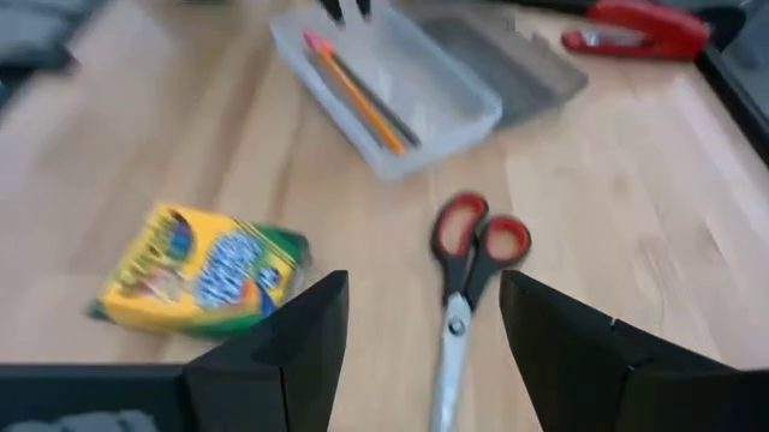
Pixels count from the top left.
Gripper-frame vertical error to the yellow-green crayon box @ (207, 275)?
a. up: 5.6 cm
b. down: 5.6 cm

b. down: 5.6 cm

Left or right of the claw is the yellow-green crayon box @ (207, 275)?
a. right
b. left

b. left

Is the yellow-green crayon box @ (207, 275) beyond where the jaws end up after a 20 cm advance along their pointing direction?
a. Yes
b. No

b. No

